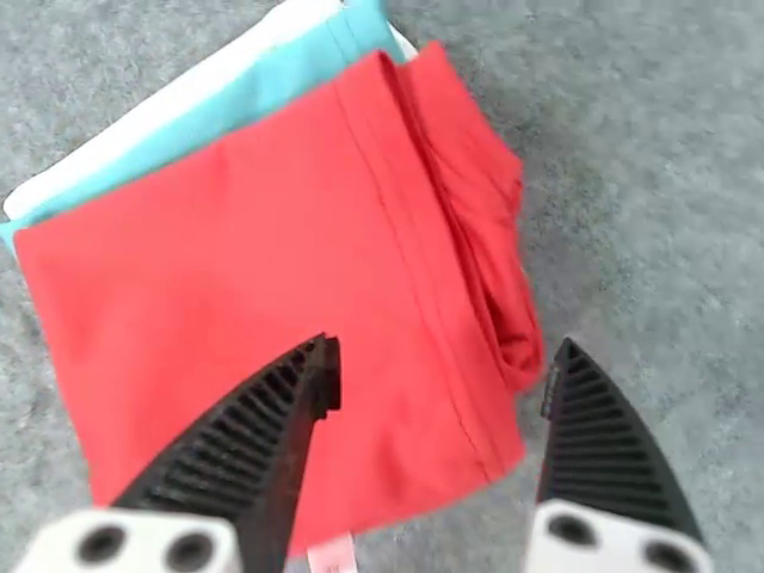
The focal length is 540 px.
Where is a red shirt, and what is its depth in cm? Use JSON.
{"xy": [252, 310], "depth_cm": 20.3}
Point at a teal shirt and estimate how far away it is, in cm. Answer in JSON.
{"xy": [228, 100], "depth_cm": 21.3}
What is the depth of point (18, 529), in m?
0.249
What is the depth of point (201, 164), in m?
0.208
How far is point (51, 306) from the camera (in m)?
0.211
